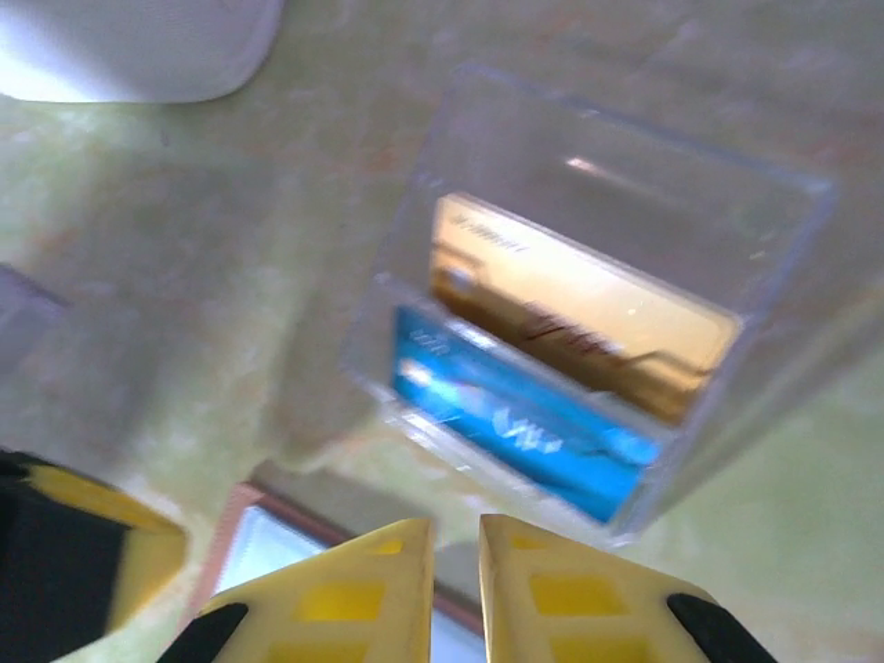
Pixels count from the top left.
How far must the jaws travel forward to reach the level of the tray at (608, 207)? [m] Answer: 0.130 m.
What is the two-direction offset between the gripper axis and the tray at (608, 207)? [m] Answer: 0.058 m right, 0.031 m up.
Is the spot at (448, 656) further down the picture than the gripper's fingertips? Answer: Yes.
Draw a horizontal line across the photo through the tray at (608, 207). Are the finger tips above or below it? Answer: Below.
